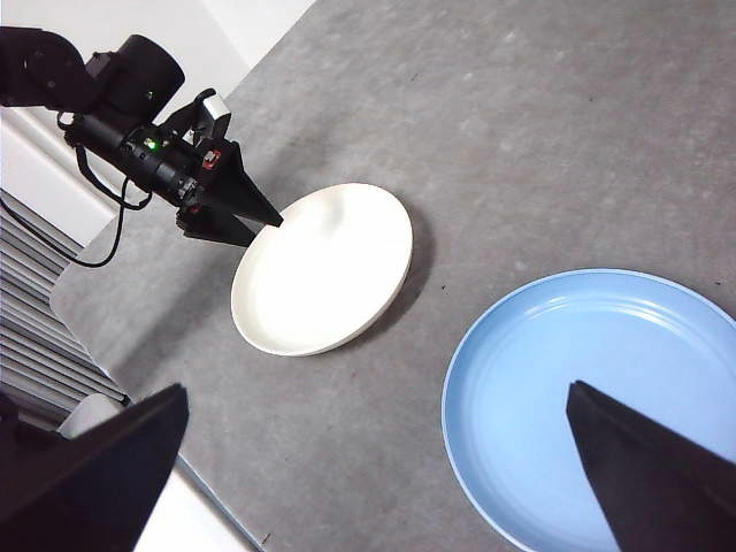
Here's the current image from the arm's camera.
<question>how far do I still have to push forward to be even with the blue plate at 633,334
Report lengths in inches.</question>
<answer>8.5 inches</answer>
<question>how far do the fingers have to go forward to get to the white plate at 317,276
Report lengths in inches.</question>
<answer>15.2 inches</answer>
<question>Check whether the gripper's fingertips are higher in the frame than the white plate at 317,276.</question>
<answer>no</answer>
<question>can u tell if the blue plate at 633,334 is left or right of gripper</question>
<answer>right</answer>
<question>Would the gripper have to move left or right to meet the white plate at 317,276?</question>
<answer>left</answer>
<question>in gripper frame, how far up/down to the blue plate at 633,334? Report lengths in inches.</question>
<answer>down by 3.8 inches</answer>
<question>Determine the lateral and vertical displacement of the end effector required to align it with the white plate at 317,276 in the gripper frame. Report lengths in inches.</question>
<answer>left by 2.4 inches, down by 4.7 inches</answer>
